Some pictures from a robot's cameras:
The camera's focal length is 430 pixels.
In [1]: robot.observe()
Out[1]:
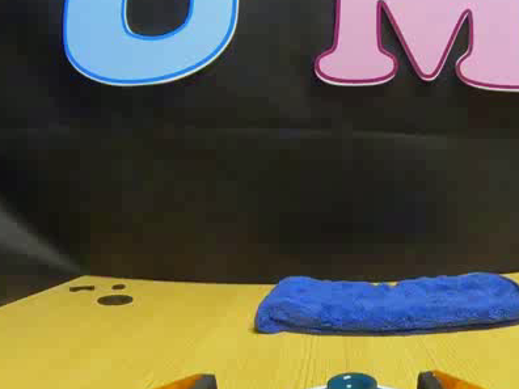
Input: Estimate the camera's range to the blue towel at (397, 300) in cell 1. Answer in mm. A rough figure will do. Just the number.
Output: 488
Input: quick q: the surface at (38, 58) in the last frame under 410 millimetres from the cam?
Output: no
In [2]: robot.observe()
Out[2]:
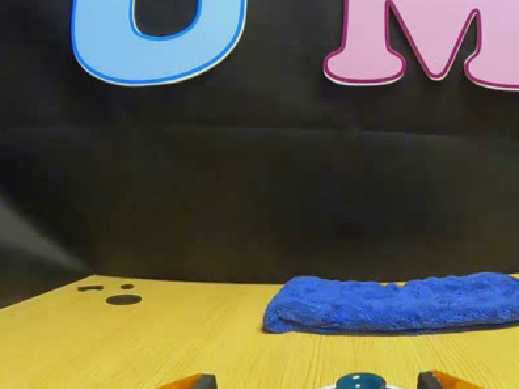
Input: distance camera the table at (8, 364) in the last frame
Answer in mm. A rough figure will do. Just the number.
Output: 332
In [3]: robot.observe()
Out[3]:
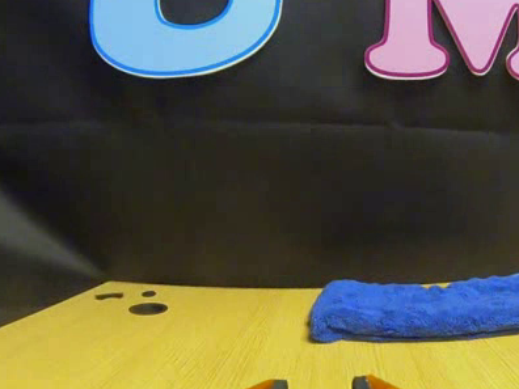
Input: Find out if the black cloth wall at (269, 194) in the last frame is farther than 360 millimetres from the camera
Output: yes
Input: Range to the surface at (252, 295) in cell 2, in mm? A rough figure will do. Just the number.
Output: 638
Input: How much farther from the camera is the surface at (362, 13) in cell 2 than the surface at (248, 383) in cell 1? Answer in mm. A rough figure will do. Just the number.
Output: 209
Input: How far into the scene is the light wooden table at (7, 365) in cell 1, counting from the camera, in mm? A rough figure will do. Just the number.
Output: 327
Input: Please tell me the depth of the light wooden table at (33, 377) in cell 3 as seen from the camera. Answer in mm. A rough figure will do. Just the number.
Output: 312
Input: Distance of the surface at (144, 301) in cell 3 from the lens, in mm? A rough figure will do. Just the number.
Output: 595
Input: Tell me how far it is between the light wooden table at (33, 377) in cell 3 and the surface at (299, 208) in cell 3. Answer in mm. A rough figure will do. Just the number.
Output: 429
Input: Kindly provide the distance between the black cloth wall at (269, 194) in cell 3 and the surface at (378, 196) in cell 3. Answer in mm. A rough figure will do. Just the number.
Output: 156
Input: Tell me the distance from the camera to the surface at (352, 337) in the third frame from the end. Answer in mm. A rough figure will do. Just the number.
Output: 438
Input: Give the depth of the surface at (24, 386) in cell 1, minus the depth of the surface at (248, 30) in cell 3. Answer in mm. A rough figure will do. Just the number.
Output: -238
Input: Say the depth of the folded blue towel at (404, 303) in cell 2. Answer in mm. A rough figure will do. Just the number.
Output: 478
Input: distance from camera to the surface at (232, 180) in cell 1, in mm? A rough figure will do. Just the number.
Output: 632
